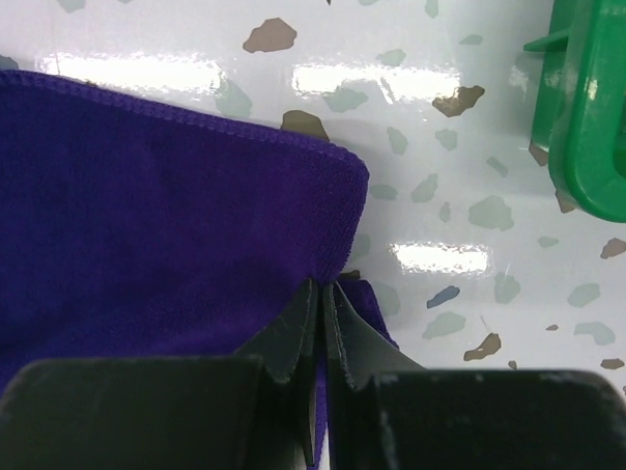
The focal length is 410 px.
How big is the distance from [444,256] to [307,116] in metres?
0.08

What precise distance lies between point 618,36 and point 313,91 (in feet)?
0.33

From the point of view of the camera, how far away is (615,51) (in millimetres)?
94

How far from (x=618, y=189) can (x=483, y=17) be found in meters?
0.09

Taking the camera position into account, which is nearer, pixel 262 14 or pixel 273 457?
pixel 273 457

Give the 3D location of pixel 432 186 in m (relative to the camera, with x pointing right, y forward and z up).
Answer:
(0.050, 0.170, 0.020)

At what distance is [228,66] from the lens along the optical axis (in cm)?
16.4

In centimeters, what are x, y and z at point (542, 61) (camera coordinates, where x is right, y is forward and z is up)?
(8.8, 15.2, 6.6)

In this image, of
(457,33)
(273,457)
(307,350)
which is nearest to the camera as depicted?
(273,457)

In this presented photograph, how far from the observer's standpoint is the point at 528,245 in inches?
6.81

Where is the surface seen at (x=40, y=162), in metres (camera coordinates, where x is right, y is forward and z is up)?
(-0.117, 0.178, 0.031)

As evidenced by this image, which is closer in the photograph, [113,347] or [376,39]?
[376,39]

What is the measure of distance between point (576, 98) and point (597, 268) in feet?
0.35

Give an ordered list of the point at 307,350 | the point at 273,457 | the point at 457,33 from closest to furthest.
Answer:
the point at 273,457 < the point at 307,350 < the point at 457,33

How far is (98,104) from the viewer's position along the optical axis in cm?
16.9

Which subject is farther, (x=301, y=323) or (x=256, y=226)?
(x=256, y=226)

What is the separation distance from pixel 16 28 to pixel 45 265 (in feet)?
0.33

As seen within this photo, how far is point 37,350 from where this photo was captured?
0.20m

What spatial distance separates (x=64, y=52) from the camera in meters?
0.17

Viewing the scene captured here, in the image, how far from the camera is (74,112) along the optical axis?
6.70 inches

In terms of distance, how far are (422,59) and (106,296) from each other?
0.17m

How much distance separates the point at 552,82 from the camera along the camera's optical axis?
5.63 inches

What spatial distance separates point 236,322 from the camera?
0.18 metres
